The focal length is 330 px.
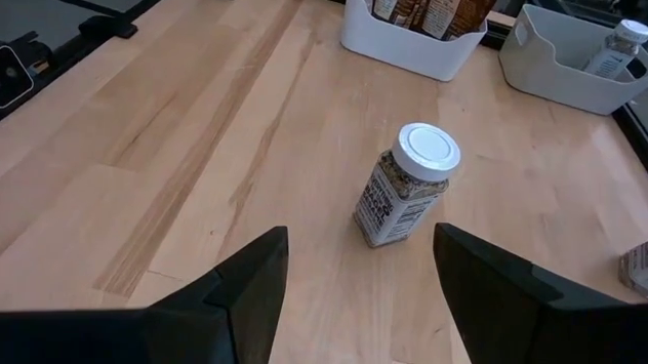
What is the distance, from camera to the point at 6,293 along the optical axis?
0.214 metres

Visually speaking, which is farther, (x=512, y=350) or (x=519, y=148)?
(x=519, y=148)

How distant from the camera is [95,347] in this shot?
0.037 meters

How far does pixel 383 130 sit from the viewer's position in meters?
0.392

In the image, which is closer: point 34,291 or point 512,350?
point 512,350

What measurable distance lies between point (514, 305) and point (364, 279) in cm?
21.2

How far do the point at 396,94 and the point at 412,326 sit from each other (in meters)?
0.298

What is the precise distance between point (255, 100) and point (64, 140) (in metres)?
0.185

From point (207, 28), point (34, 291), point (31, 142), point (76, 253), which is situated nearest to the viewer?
point (34, 291)

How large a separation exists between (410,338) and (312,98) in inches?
11.03

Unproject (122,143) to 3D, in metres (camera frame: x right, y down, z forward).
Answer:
(-0.188, -0.036, 0.307)

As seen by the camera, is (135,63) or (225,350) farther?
(135,63)

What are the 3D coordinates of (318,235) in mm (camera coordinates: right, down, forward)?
(-5, 46, 287)

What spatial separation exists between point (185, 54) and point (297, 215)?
0.264 m

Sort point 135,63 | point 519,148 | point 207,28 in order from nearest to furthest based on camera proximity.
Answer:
point 135,63 → point 519,148 → point 207,28

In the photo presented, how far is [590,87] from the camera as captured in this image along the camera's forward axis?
48.8 cm

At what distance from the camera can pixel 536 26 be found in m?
0.563

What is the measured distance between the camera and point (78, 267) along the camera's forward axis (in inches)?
9.14

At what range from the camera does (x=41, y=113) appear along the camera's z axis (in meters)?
0.309

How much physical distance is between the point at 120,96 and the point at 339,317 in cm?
30.8

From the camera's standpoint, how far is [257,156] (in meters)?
0.329

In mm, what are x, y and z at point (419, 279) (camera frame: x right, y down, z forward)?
(81, 83, 279)

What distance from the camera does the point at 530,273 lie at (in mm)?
71
